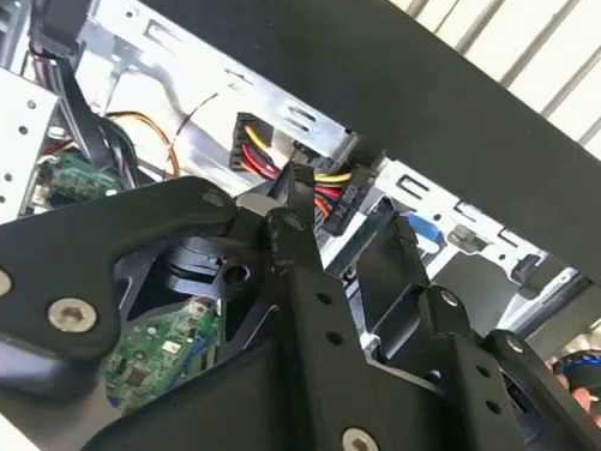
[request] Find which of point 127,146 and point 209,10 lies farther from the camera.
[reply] Point 127,146 is further.
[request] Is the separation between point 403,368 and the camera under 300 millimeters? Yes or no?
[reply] Yes.
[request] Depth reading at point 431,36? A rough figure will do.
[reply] 134 millimeters, roughly.
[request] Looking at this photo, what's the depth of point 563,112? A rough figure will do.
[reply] The depth is 329 millimeters.
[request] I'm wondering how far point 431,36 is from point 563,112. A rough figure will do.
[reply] approx 245 millimeters
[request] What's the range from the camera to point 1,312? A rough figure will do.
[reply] It's roughly 62 millimeters from the lens.
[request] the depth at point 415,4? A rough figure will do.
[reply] The depth is 293 millimeters.
